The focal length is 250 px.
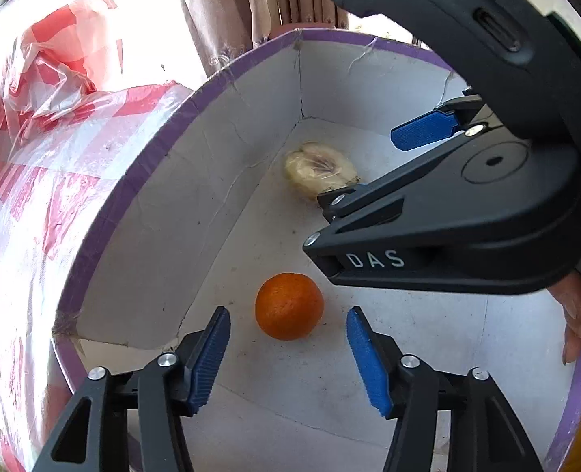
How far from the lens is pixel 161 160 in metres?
0.121

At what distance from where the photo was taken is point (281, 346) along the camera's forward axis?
0.165 meters

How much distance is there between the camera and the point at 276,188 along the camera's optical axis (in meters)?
0.229

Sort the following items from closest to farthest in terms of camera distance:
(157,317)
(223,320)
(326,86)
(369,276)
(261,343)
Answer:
(369,276) → (223,320) → (157,317) → (261,343) → (326,86)

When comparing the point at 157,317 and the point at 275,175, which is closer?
the point at 157,317

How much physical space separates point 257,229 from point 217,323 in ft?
0.395

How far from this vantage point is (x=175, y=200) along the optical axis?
0.141 meters

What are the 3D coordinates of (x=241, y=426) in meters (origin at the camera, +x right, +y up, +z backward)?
(-0.035, -0.134, -0.138)

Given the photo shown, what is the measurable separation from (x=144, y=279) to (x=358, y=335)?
0.120 metres

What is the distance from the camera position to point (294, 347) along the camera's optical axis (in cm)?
16.4

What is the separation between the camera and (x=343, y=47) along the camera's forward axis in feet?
0.614

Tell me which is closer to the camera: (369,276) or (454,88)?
(369,276)

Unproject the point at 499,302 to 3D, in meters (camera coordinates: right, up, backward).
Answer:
(0.185, -0.055, -0.158)

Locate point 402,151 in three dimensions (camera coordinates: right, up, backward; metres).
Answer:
(0.120, 0.091, -0.239)

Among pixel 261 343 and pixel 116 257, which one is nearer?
pixel 116 257

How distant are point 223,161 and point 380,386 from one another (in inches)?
6.79

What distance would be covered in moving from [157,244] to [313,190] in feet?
0.382

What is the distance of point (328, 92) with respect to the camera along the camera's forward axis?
0.238m

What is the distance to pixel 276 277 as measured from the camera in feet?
0.525

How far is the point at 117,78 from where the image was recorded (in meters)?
0.225

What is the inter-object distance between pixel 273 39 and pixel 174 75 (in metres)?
0.904

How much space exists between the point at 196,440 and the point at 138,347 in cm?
8.7

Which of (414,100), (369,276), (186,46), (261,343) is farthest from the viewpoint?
(186,46)
